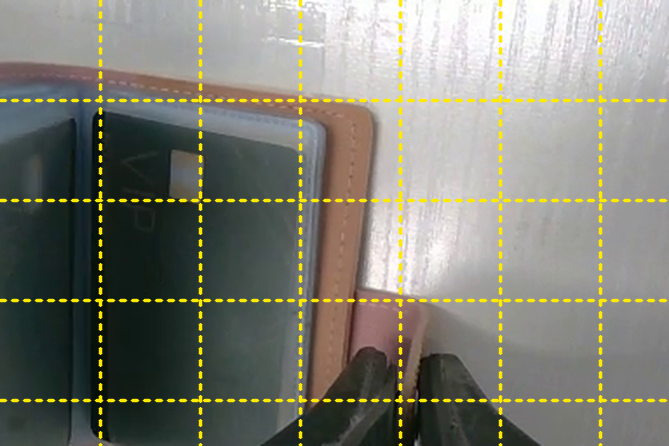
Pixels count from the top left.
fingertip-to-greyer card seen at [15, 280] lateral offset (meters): 0.080 left
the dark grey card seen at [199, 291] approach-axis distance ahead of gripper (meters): 0.009
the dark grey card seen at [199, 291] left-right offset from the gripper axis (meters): 0.047 left
